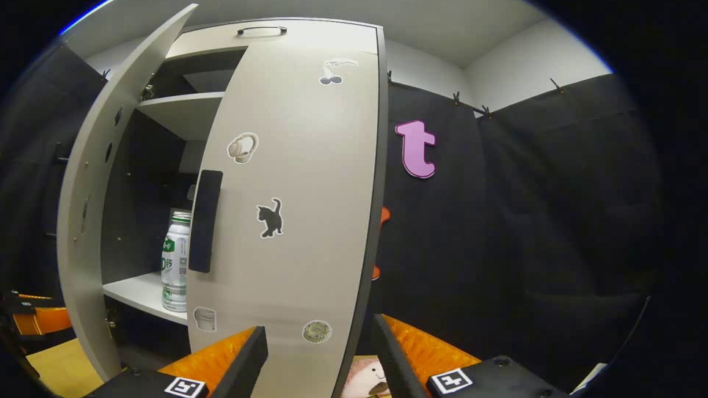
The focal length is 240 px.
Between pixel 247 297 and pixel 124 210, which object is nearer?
pixel 247 297

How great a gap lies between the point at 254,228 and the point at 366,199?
139 mm

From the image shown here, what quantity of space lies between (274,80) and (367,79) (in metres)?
0.136

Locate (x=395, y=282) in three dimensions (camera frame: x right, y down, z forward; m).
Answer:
(0.161, 0.342, 0.806)

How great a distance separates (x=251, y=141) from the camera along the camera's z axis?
259mm

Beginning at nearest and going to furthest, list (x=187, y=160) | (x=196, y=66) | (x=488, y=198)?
(x=196, y=66)
(x=187, y=160)
(x=488, y=198)

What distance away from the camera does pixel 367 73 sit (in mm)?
319

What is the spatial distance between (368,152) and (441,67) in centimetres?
132.6

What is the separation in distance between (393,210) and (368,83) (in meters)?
0.598

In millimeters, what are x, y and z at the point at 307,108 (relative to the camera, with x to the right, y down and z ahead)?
(-56, -138, 286)

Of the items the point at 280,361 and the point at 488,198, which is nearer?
the point at 280,361

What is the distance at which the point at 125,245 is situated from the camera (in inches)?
12.46

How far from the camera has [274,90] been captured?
0.281 m

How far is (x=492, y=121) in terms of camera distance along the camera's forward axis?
101.0 cm

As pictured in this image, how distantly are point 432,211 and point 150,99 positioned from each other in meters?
0.972

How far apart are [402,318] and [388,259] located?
0.286 metres

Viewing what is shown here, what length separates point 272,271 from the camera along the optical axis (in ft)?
0.799

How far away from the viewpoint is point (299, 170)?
269mm

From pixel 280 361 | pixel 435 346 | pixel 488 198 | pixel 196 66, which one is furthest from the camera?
pixel 488 198

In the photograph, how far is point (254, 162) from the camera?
0.840 ft

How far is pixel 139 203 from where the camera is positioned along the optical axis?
1.228 ft

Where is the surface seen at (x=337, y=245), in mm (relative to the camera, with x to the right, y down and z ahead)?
(-19, 61, 268)

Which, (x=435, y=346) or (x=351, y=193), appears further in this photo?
(x=351, y=193)
